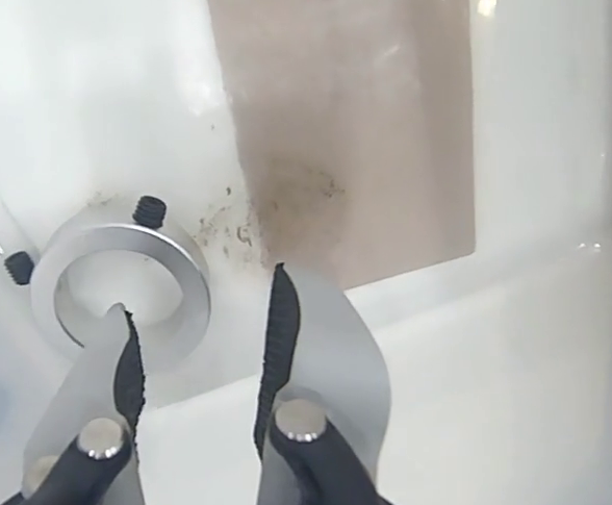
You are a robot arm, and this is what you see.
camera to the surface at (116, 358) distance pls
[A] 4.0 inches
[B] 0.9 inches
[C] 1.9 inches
[A]
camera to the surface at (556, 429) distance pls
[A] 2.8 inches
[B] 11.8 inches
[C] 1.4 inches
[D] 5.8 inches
[D]
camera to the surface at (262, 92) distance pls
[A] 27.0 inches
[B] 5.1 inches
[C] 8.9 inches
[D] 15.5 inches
[B]
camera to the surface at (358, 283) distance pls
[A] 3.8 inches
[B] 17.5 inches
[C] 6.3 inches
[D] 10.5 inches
[C]
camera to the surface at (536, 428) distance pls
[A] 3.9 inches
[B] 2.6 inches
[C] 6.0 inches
[C]
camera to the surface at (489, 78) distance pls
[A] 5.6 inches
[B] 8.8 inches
[A]
